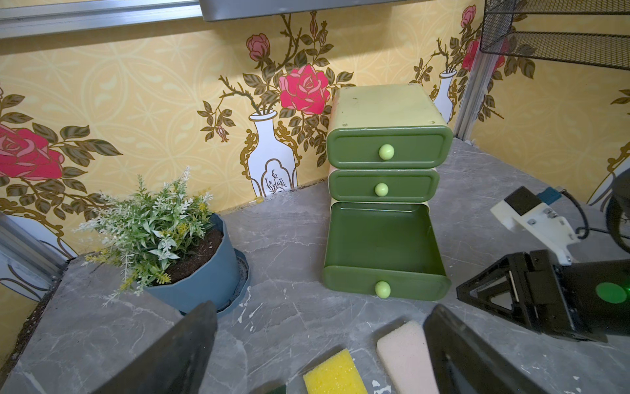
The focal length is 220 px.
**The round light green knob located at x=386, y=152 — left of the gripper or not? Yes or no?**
No

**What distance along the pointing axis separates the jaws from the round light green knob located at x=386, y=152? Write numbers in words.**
Eleven inches

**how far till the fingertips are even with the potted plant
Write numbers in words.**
Six inches

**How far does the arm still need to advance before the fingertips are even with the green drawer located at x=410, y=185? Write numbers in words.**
Eleven inches

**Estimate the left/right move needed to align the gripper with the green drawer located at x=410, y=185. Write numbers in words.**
Right by six inches

